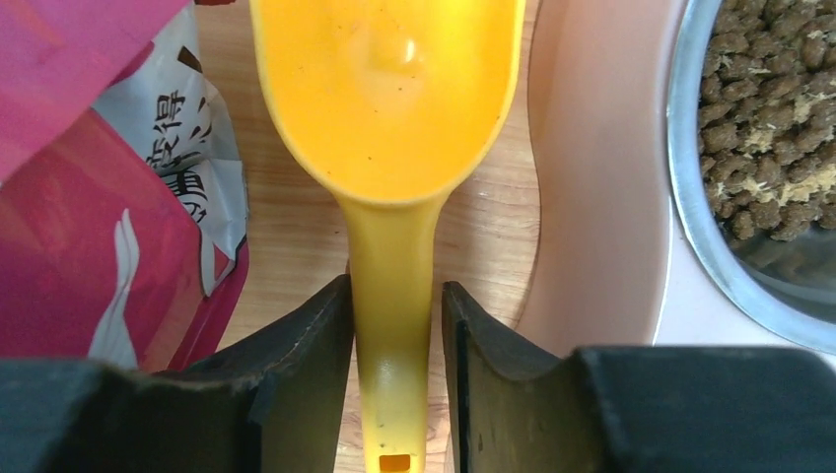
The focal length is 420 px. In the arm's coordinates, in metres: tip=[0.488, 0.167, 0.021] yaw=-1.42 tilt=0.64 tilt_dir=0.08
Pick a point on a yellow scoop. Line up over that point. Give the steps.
Yellow scoop: at (387, 73)
Going straight down, the gripper lands at: (396, 285)
Gap right in the image ~ -0.001 m
Gap up in the image ~ 0.066 m
Image right, in the arm's axes = (cos(yaw), sin(yaw)) = (cos(-1.42), sin(-1.42)) = (0.150, -0.989)
Image up, in the arm's axes = (-sin(yaw), cos(yaw)) = (0.989, 0.150)
Move = gap right * image right + gap up * image up = -0.001 * (0.150, -0.989) + 0.066 * (0.989, 0.150) = (0.065, 0.011) m
New position = tip + move = (0.488, 0.167) + (0.065, 0.011) = (0.553, 0.178) m
Distance to move = sqrt(0.065**2 + 0.011**2) = 0.066 m
Lined up to begin with (within 0.02 m)? 0.066 >= 0.02, so no
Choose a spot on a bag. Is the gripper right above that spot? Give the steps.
Bag: at (123, 191)
Going straight down, the gripper lands at: (396, 285)
Gap right in the image ~ -0.043 m
Gap up in the image ~ 0.044 m
Image right, in the arm's axes = (cos(yaw), sin(yaw)) = (cos(-1.42), sin(-1.42)) = (0.150, -0.989)
Image up, in the arm's axes = (-sin(yaw), cos(yaw)) = (0.989, 0.150)
Move = gap right * image right + gap up * image up = -0.043 * (0.150, -0.989) + 0.044 * (0.989, 0.150) = (0.037, 0.049) m
New position = tip + move = (0.488, 0.167) + (0.037, 0.049) = (0.525, 0.216) m
Distance to move = sqrt(0.037**2 + 0.049**2) = 0.061 m
Lined up (within 0.02 m)? 0.061 >= 0.02, so no
